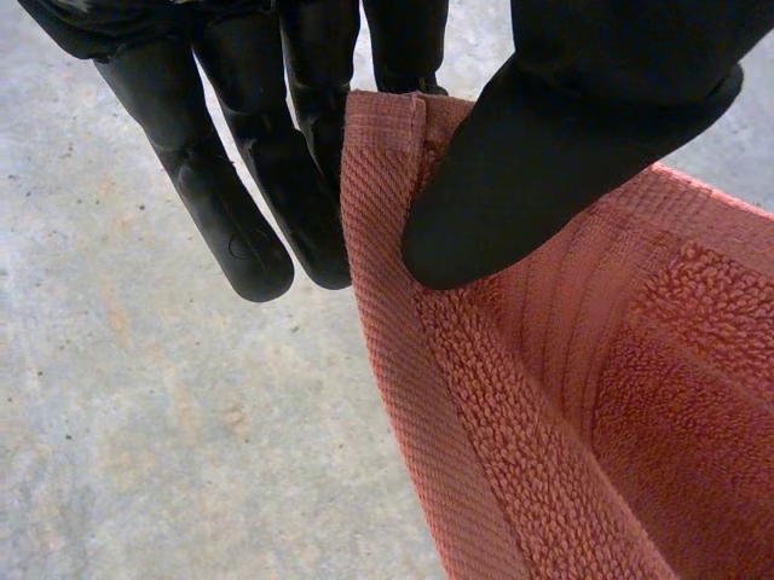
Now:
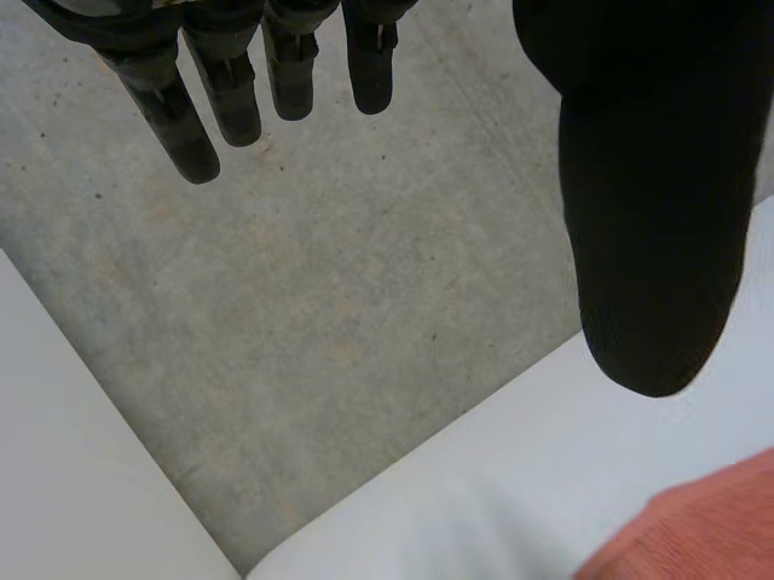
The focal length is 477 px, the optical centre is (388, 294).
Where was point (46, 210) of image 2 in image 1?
[14, 443]
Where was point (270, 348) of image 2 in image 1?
out of view
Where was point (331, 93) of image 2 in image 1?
[307, 380]
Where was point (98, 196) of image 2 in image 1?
[68, 437]
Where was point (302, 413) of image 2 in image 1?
out of view
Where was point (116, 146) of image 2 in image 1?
[102, 394]
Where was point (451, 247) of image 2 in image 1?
[388, 545]
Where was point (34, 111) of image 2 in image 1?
[41, 351]
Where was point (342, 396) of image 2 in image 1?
out of view
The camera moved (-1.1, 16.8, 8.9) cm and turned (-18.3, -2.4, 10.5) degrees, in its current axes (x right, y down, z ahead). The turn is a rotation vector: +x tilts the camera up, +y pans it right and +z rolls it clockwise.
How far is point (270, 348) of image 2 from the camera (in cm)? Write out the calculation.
In image 1: out of view, so can't triangulate
Estimated depth ≈ 57.6 cm
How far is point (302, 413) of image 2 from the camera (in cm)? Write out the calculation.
In image 1: out of view, so can't triangulate
Estimated depth ≈ 58.0 cm
